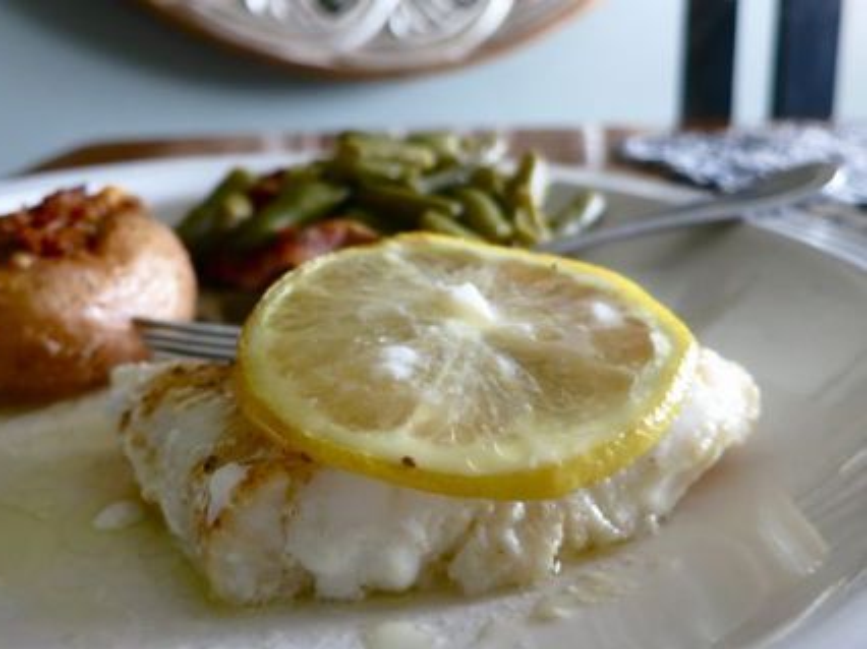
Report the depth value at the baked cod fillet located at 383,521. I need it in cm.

26.7cm

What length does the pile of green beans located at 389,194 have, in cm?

9.3cm

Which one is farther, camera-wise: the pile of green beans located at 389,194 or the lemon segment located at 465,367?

the pile of green beans

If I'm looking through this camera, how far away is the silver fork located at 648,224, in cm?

37.4cm

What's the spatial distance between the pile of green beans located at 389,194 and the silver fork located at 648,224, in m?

0.061m

